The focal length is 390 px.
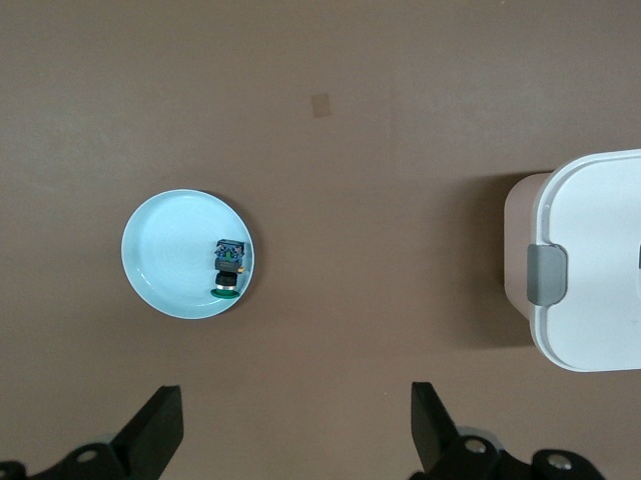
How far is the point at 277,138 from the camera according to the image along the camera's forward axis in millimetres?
523

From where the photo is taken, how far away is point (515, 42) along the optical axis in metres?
0.499

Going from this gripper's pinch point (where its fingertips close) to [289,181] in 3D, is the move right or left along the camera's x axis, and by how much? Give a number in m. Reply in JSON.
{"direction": "left", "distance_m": 0.036}

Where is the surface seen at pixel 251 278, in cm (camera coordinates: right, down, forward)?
(-10.3, 4.9, 55.9)

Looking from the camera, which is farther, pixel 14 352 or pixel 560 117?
pixel 14 352

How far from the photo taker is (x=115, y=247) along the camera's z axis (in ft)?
1.812

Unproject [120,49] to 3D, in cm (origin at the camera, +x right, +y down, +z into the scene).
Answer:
(-26.6, -25.6, 50.4)

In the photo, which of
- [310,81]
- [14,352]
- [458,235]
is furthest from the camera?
[14,352]

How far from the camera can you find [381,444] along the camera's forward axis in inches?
23.88

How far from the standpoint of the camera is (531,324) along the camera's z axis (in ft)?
1.393

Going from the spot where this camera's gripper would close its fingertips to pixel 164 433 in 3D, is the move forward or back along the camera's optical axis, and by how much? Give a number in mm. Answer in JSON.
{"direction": "back", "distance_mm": 32}

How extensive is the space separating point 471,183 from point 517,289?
15.4 cm

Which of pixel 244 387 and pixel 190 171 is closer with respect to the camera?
pixel 190 171

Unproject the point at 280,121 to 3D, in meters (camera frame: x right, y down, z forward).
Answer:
(-0.057, -0.165, 0.519)

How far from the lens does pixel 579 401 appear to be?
0.591m

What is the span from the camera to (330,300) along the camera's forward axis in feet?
1.852

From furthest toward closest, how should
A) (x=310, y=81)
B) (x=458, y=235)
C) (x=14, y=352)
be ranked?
(x=14, y=352), (x=458, y=235), (x=310, y=81)

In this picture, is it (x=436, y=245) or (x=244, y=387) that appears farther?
(x=244, y=387)

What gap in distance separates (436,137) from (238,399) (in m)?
0.481

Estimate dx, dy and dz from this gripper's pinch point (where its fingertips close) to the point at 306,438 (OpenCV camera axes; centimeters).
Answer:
(-1.6, 24.2, 44.1)

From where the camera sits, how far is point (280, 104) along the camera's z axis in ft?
1.691

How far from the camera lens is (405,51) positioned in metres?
0.502

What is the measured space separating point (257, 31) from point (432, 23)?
225 millimetres

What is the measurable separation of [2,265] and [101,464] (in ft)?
2.021

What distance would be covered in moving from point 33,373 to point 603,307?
771 mm

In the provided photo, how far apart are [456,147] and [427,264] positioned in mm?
166

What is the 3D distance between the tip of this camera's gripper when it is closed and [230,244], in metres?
0.386
